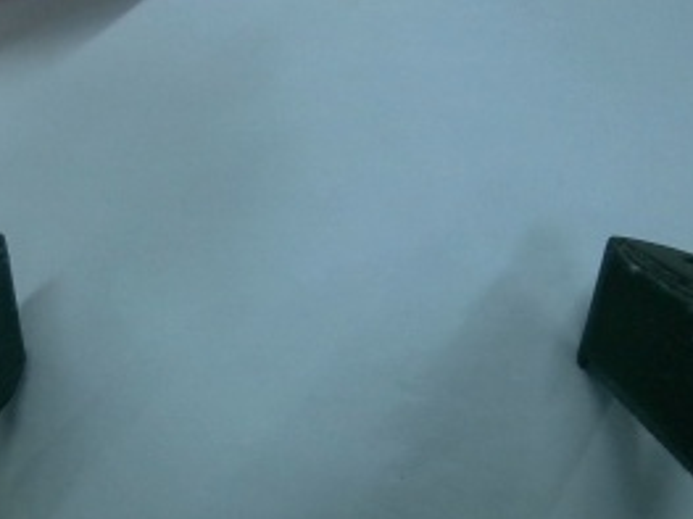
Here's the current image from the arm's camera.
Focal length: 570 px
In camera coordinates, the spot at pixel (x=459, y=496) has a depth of 9.4 cm.
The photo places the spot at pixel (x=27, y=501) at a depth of 8.2 cm.
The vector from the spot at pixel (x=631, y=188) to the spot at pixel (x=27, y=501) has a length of 12.6 cm.
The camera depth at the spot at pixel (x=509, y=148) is 12.5 cm.
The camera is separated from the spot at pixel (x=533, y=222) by 11.8 cm.
